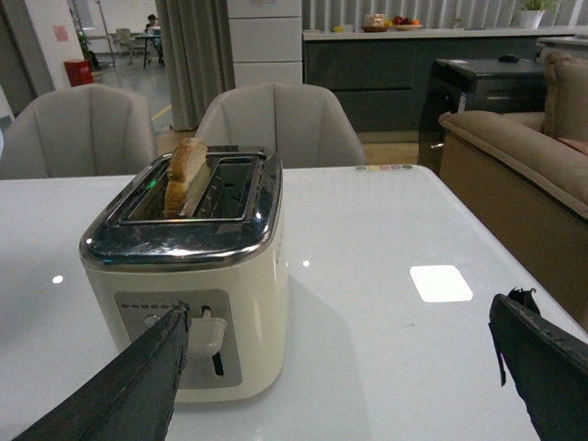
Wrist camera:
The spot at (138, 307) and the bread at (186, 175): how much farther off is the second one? 68 millimeters.
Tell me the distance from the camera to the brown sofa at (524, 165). 1222 millimeters.
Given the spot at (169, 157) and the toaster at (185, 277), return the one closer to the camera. The toaster at (185, 277).
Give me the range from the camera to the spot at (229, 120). 1030 millimeters.
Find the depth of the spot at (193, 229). 276 millimeters.
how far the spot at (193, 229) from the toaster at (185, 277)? 40 millimeters.
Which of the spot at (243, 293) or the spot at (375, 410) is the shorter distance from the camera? The spot at (243, 293).
